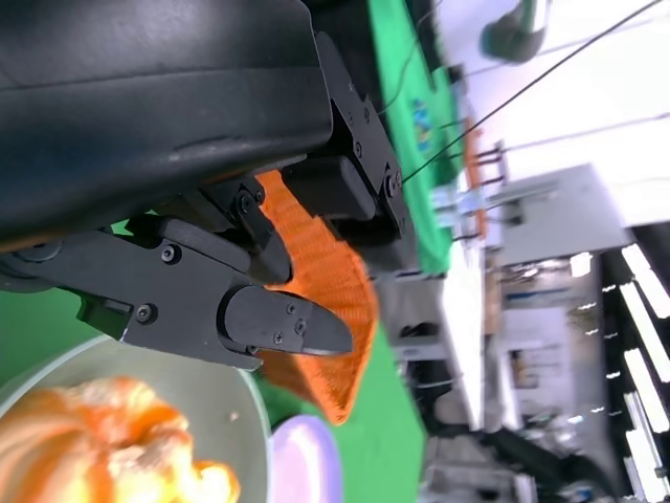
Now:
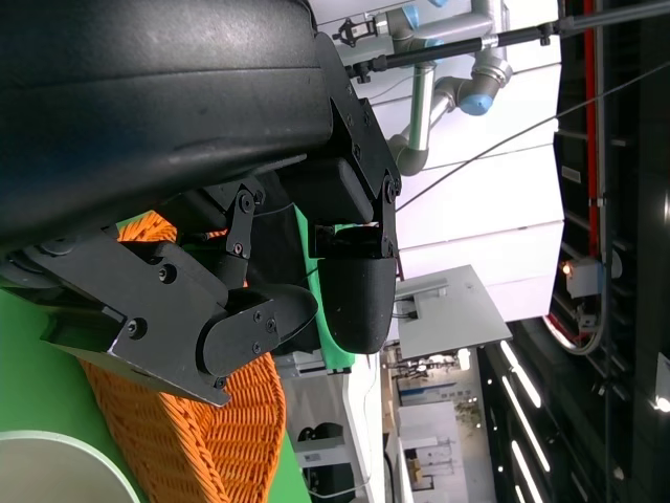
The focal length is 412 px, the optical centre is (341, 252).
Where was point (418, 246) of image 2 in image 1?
[528, 144]
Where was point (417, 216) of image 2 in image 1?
[527, 109]
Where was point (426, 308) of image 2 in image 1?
[533, 212]
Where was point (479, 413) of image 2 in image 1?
[594, 320]
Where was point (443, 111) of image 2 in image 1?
out of view
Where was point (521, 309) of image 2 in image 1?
[647, 212]
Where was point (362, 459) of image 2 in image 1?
[456, 357]
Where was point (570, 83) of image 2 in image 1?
out of view
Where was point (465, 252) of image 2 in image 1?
[585, 148]
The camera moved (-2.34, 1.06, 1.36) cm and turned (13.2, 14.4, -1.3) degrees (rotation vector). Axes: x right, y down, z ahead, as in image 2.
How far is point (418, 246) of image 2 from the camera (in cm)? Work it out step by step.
Match in image 1: (528, 144)
Lens distortion: small
With the camera's turn undone = (528, 144) rotated by (-13.2, -14.4, 1.3) degrees = (411, 249)
Disparity in x = 411 − 418 = -7 px, too small to triangulate
Depth ≈ 217.7 cm
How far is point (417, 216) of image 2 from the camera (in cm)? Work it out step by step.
Match in image 1: (527, 109)
Lens distortion: small
With the camera's turn undone = (527, 109) rotated by (-13.2, -14.4, 1.3) degrees = (409, 219)
Disparity in x = 409 − 417 = -8 px, too small to triangulate
Depth ≈ 213.6 cm
